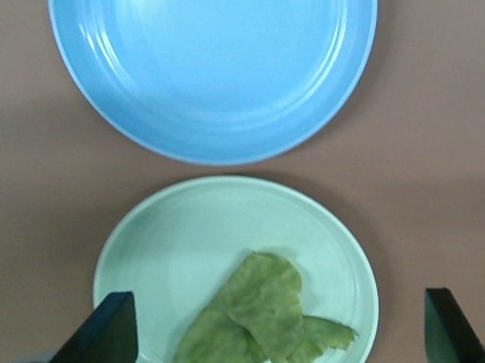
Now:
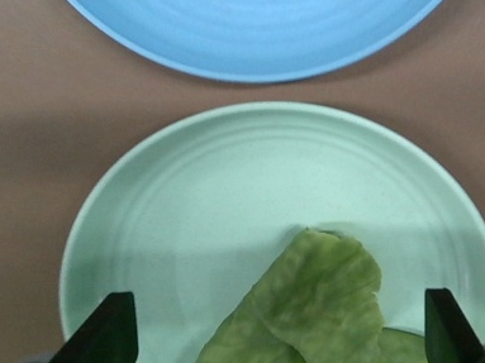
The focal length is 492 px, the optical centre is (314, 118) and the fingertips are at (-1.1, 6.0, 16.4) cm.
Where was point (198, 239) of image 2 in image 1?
[183, 258]
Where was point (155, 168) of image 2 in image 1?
[153, 215]
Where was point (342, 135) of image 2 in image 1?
[275, 194]
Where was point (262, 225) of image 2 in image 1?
[225, 249]
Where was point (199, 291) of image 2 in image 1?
[184, 292]
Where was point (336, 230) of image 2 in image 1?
[272, 253]
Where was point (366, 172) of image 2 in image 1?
[293, 216]
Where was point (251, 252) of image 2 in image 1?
[218, 266]
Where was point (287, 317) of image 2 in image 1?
[241, 309]
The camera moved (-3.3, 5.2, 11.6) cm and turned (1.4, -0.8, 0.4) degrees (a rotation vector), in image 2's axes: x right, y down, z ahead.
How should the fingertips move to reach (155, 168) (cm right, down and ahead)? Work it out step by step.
Match in image 1: (153, 215)
Lens distortion: small
Without the rotation = (153, 215) rotated by (-1.4, 0.8, -0.4) degrees = (160, 228)
Parallax in y = 228 − 168 = 60 px
Pixels from centre = 228 − 118 = 110 px
Depth = (focal length × move down − pixels from centre × move ahead) ÷ parallax = (492 × 5.2 − 110 × 11.6) ÷ 60 = (2558.4 − 1276) ÷ 60 = 1282.4 ÷ 60 = 21.4 cm
Right of the camera = (x − centre x) × depth ÷ focal length = (155 − 314) × 21.4 ÷ 492 = -6.9 cm
Down from the camera = (y − centre y) × depth ÷ focal length = (168 − 118) × 21.4 ÷ 492 = 2.2 cm
From the fingertips = (right, down, depth) − fingertips = (-6.9, 2.2, 21.4) − (-1.1, 6.0, 16.4) = (-5.8, -3.8, 5.0) cm
Between the fingers? no
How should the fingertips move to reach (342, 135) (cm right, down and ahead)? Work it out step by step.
Match in image 1: (275, 194)
Lens distortion: small
Without the rotation = (275, 194) rotated by (-1.4, 0.8, -0.4) degrees = (282, 207)
Parallax in y = 207 − 135 = 72 px
Pixels from centre = 207 − 118 = 89 px
Depth = (focal length × move down − pixels from centre × move ahead) ÷ parallax = (492 × 5.2 − 89 × 11.6) ÷ 72 = (2558.4 − 1032.4) ÷ 72 = 1526 ÷ 72 = 21.2 cm
Right of the camera = (x − centre x) × depth ÷ focal length = (342 − 314) × 21.2 ÷ 492 = 1.2 cm
Down from the camera = (y − centre y) × depth ÷ focal length = (135 − 118) × 21.2 ÷ 492 = 0.7 cm
From the fingertips = (right, down, depth) − fingertips = (1.2, 0.7, 21.2) − (-1.1, 6.0, 16.4) = (2.3, -5.3, 4.8) cm
Between the fingers? no
